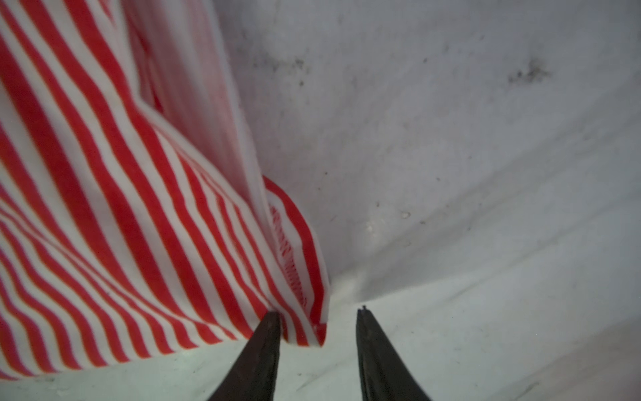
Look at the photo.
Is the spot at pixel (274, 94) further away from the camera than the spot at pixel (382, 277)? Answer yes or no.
no
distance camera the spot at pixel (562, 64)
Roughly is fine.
~7 cm
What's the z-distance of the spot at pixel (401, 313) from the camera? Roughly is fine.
~11 cm
